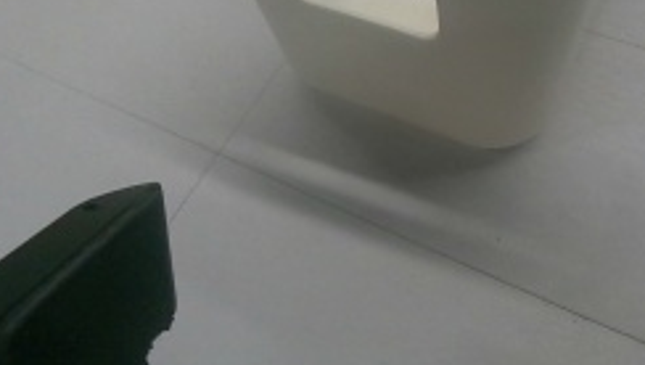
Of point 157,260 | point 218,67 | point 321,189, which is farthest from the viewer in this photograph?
point 218,67

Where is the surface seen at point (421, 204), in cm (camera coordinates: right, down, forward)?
(3.0, 0.7, 17.2)

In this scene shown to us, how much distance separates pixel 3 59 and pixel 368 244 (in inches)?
6.40

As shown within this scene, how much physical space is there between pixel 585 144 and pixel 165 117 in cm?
14.0

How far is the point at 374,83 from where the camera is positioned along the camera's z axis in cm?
16.5

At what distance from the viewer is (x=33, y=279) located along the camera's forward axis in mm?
67

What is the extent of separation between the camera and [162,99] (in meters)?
0.211

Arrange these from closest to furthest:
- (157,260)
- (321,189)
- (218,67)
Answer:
(157,260)
(321,189)
(218,67)

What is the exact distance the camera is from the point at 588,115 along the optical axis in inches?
6.85

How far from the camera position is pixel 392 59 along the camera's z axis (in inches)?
5.77

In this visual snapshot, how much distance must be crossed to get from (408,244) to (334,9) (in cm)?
7.0

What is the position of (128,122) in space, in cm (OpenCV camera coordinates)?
(-6.6, -2.1, 20.9)

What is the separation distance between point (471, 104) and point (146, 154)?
112 mm

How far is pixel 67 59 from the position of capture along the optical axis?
0.229 meters

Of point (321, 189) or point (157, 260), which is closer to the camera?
point (157, 260)

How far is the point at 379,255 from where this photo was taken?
0.552 ft

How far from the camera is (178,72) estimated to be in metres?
0.215

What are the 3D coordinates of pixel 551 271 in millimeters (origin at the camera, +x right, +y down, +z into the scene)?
(64, 25, 155)

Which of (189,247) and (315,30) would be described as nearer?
(315,30)

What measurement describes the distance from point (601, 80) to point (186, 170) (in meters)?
0.139

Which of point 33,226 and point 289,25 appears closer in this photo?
point 289,25

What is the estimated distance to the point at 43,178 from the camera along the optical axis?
0.206 m
